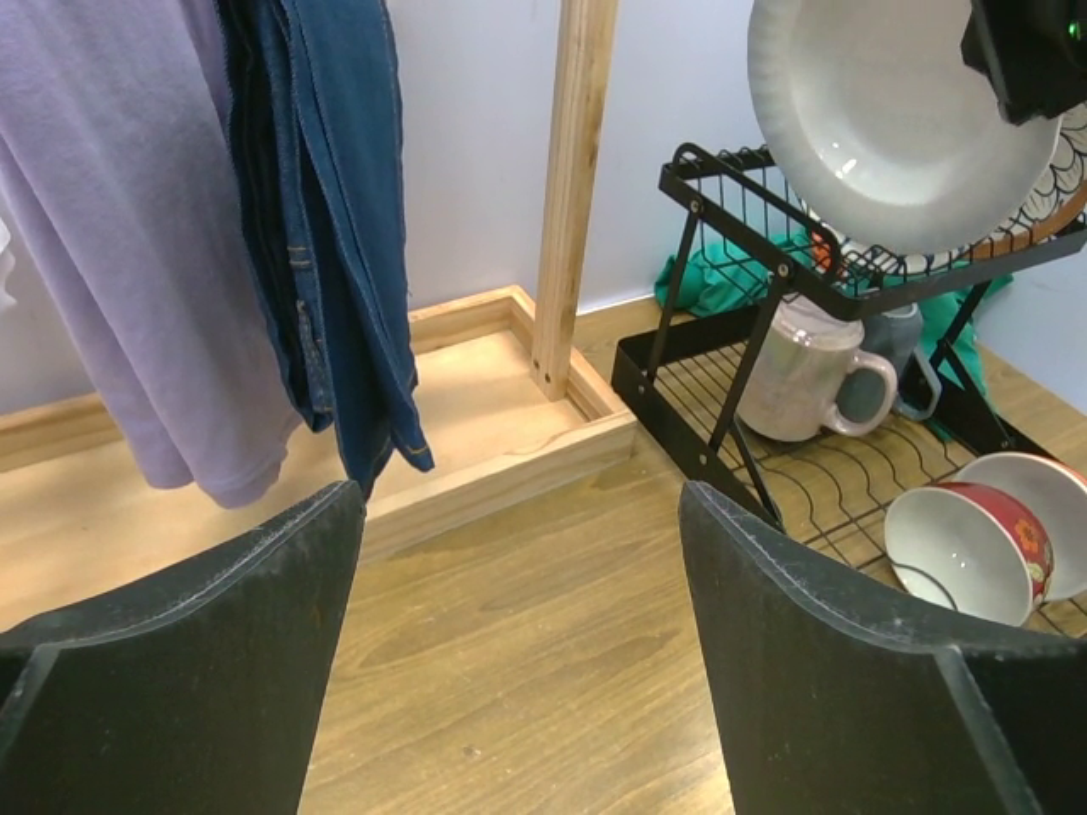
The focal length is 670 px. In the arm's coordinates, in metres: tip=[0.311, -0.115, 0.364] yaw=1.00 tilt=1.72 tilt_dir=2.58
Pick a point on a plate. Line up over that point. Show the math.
Plate: pixel (889, 134)
Going straight down, the gripper lands: below the picture
Error right in the picture ≈ 0.228 m
Error up in the picture ≈ 0.341 m
Picture right, in the arm's axes = (cos(yaw), sin(yaw)) = (cos(1.00), sin(1.00)) = (0.540, 0.841)
Picture up, in the arm's axes = (-sin(yaw), cos(yaw)) = (-0.841, 0.540)
Move = error right × picture right + error up × picture up = 0.228 × (0.540, 0.841) + 0.341 × (-0.841, 0.540) = (-0.164, 0.376) m
Target = tip + move = (0.311, -0.115) + (-0.164, 0.376) = (0.147, 0.261) m
Length of the move = √((-0.164)² + 0.376²) = 0.410 m
Already lined up (within 0.02 m)? 0.410 ≥ 0.02, so no
